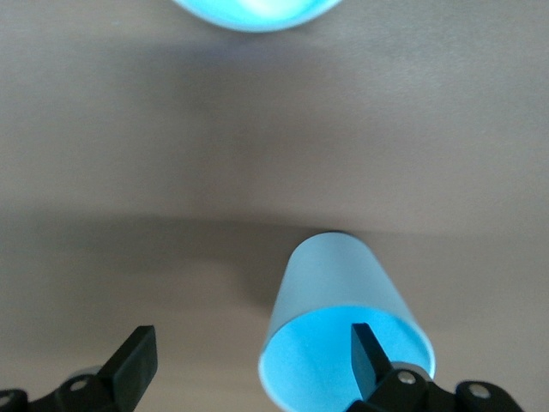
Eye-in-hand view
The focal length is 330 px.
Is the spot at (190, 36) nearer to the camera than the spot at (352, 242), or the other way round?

The spot at (190, 36) is closest.

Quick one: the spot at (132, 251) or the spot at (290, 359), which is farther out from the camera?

My answer is the spot at (132, 251).

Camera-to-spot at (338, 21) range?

16.7 centimetres.

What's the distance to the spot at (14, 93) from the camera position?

Around 19.1 centimetres.

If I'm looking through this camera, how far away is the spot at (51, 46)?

It's roughly 18.0 centimetres from the lens.

